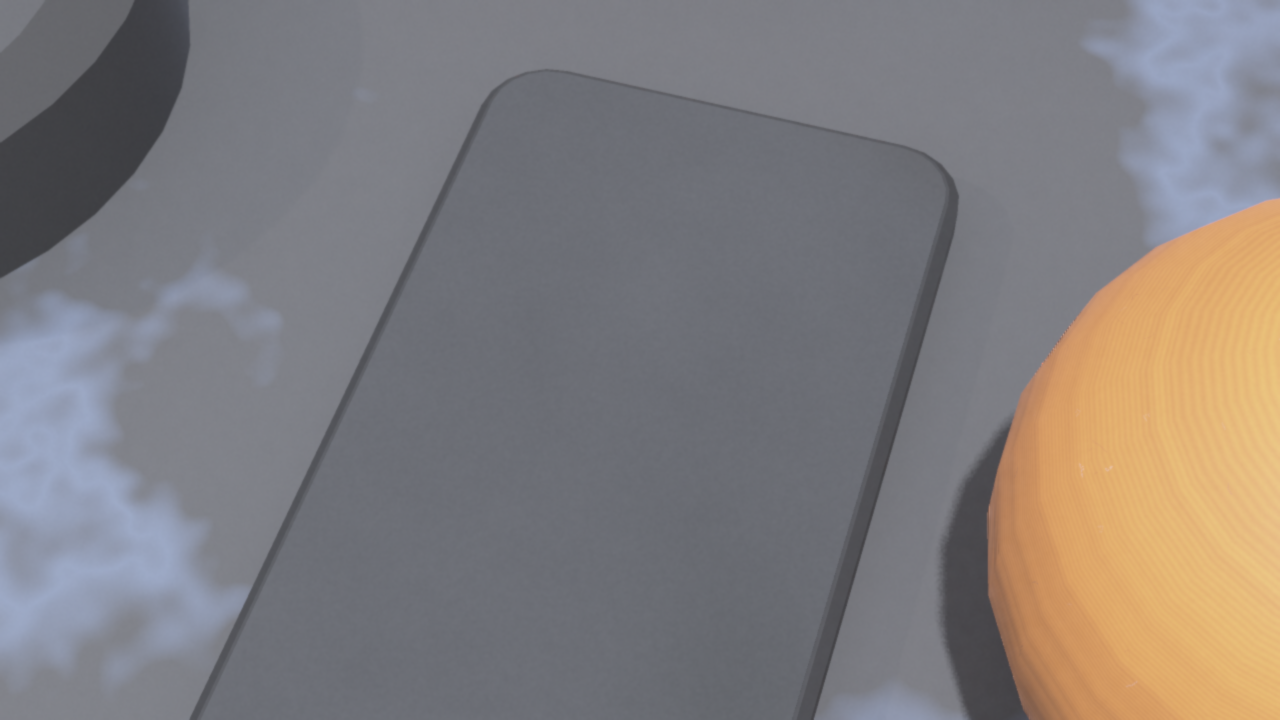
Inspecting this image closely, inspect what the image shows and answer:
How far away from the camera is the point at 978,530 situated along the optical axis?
26.3 centimetres

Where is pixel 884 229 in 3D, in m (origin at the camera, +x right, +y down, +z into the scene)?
(0.034, -0.018, 0.280)

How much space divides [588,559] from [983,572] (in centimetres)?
5.1

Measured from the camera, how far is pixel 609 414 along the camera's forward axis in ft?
0.867

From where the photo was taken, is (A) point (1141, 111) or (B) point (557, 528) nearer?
(B) point (557, 528)

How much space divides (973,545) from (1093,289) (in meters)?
0.046

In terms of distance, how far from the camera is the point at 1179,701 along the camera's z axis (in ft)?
0.628

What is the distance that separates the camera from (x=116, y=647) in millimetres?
256

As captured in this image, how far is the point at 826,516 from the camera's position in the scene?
10.03 inches

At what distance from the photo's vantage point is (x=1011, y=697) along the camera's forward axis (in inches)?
9.81

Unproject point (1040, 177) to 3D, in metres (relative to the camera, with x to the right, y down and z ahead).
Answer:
(0.059, -0.027, 0.296)

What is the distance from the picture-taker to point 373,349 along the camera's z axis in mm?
271

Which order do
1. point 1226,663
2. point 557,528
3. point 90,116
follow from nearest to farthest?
point 1226,663 → point 557,528 → point 90,116

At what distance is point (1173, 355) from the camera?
198 mm

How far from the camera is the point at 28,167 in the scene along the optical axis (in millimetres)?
279

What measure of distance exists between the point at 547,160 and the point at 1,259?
79 millimetres

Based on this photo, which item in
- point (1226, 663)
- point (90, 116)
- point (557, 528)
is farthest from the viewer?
point (90, 116)

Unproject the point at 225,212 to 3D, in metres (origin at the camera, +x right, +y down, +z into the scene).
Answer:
(-0.061, -0.022, 0.296)

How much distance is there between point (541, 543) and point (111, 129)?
9.2 centimetres

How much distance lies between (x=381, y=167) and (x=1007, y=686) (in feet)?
0.391

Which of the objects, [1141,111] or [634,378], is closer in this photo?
[634,378]

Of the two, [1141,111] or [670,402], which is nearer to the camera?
[670,402]

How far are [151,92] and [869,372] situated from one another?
0.376 feet
